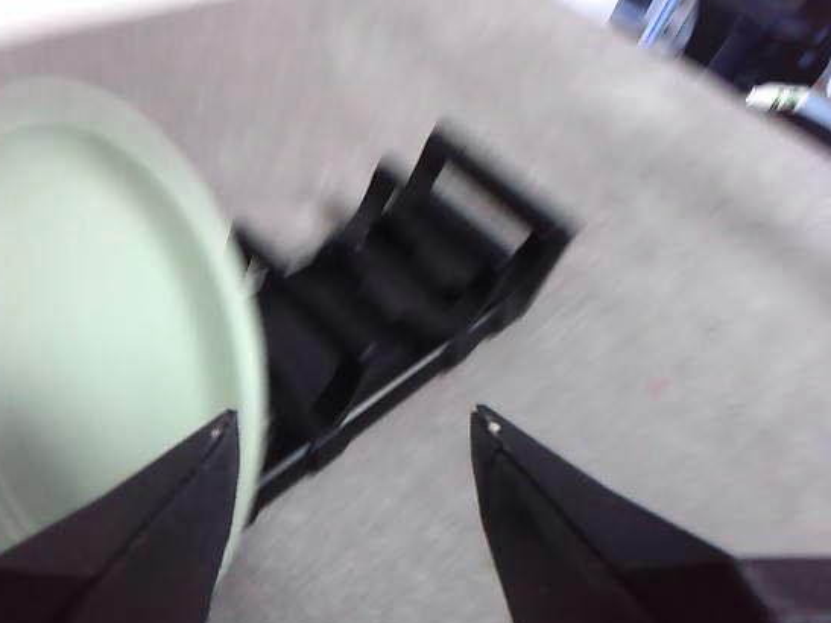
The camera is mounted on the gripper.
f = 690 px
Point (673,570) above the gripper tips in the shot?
No.

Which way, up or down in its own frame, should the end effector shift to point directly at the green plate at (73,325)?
You'd move down.

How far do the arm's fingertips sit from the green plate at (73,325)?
It measures 18.7 centimeters.

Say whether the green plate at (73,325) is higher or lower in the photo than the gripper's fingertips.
In the photo, the green plate at (73,325) appears higher than the gripper's fingertips.

